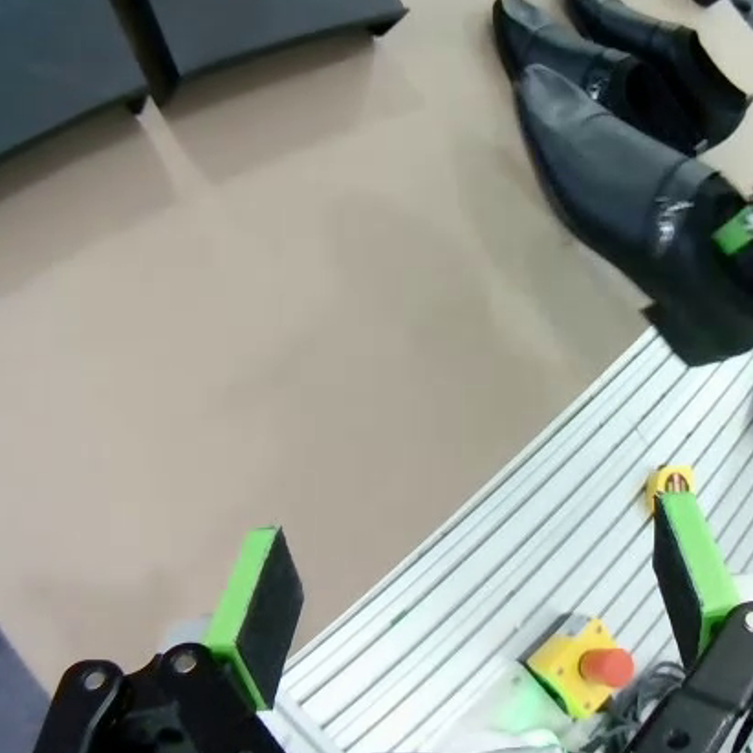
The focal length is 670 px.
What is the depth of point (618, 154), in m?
0.463
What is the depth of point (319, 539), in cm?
42.4
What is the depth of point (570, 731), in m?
0.577
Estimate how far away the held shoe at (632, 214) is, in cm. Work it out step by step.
Physical size ~ 10.3 cm
Edges: (592, 250), (696, 159)
Size in the image = sqrt((696 - 592)**2 + (250 - 159)**2) = 138 px
Depth = focal length * physical size / size in the image = 670 * 10.3 / 138 = 50.0 cm
